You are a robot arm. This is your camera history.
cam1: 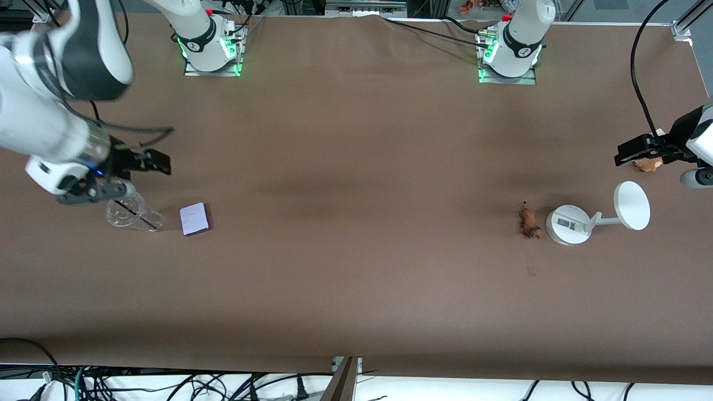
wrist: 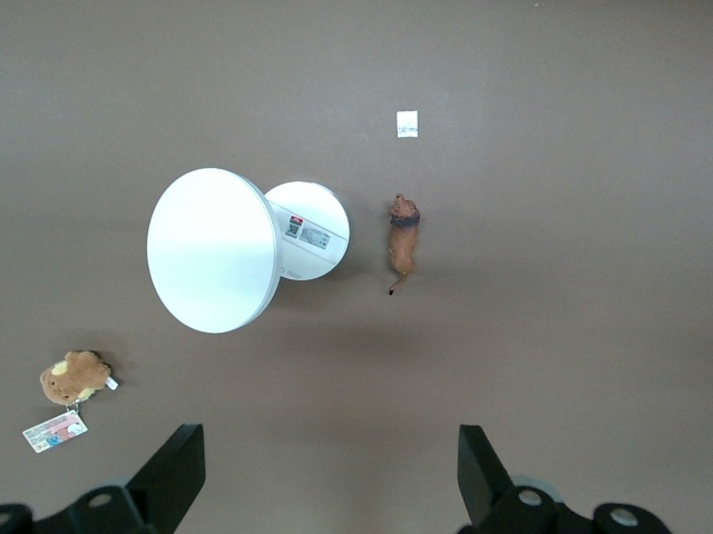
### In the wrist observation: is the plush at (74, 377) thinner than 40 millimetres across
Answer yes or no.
no

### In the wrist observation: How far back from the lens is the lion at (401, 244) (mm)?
499 millimetres

